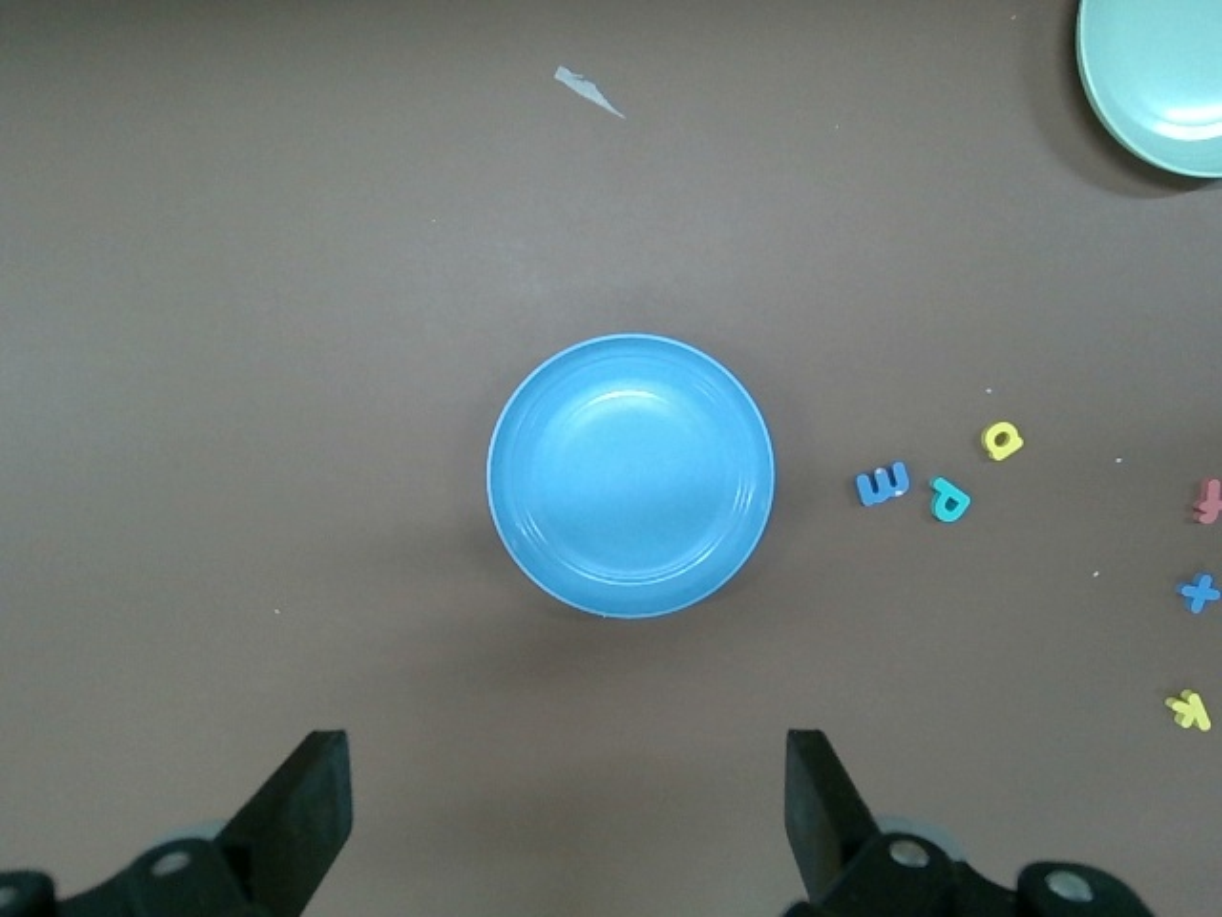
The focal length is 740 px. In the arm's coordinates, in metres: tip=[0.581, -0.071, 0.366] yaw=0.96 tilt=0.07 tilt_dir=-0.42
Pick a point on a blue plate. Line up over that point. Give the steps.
Blue plate: at (631, 457)
Going straight down, the gripper lands at: (595, 475)
Gap right in the image ≈ 0.026 m
Gap up in the image ≈ 0.012 m
Image right, in the arm's axes = (cos(yaw), sin(yaw)) = (cos(0.96), sin(0.96)) = (0.574, 0.819)
Image up, in the arm's axes = (-sin(yaw), cos(yaw)) = (-0.819, 0.574)
Move = gap right × image right + gap up × image up = 0.026 × (0.574, 0.819) + 0.012 × (-0.819, 0.574) = (0.005, 0.028) m
New position = tip + move = (0.581, -0.071) + (0.005, 0.028) = (0.586, -0.043) m
Distance to move = √(0.005² + 0.028²) = 0.028 m
Lined up already (within 0.02 m)? 0.028 ≥ 0.02, so no
